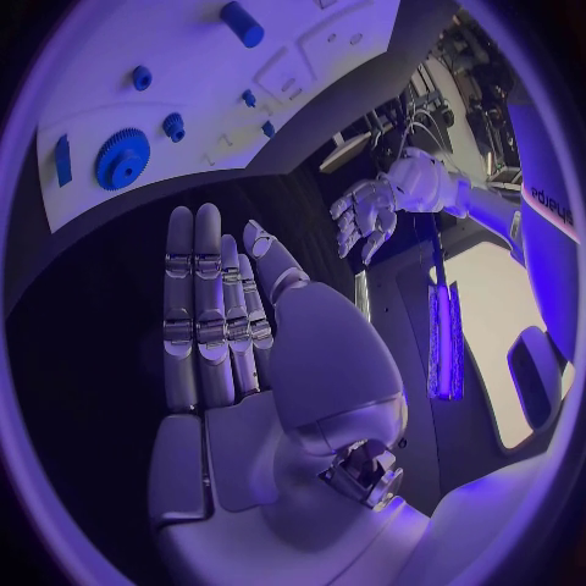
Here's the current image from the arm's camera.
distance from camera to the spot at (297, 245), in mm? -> 1142 mm.
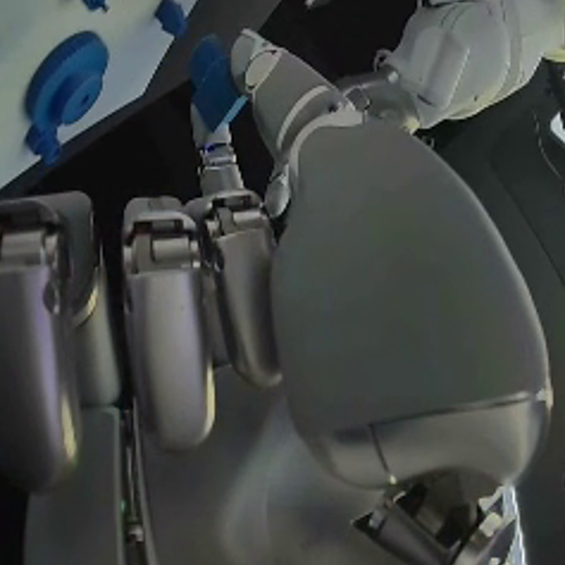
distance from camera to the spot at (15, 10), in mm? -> 89 mm.
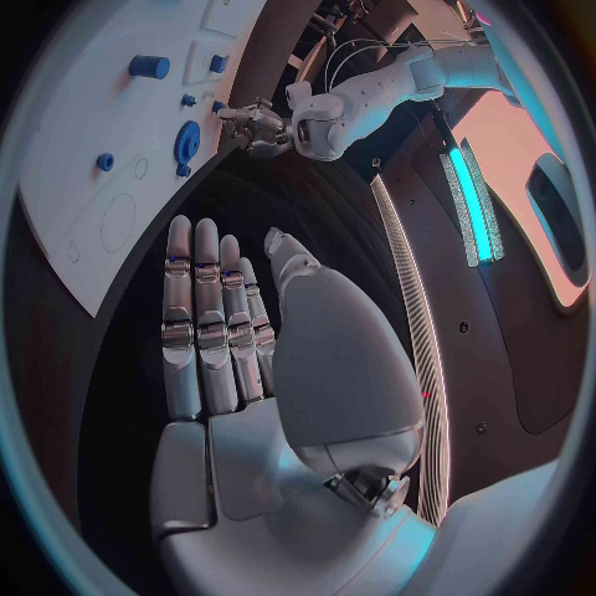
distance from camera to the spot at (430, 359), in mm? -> 1037 mm.
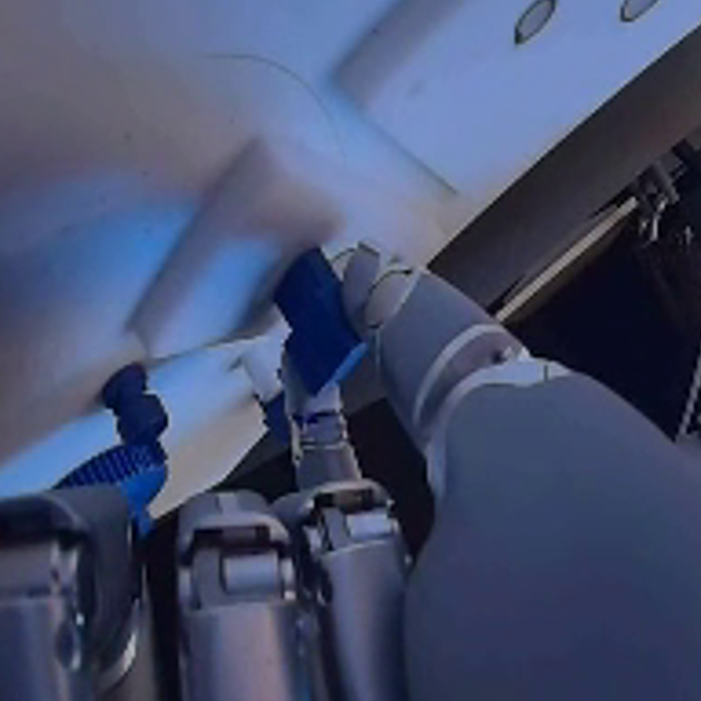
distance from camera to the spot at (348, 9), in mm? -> 86 mm.
